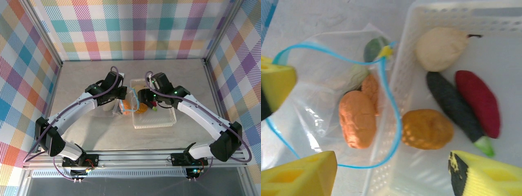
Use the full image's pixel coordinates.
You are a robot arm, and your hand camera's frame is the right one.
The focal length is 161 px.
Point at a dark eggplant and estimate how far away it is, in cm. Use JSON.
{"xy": [452, 106], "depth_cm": 25.1}
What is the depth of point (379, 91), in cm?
27.6
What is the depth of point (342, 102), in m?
0.255
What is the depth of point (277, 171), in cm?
6.9
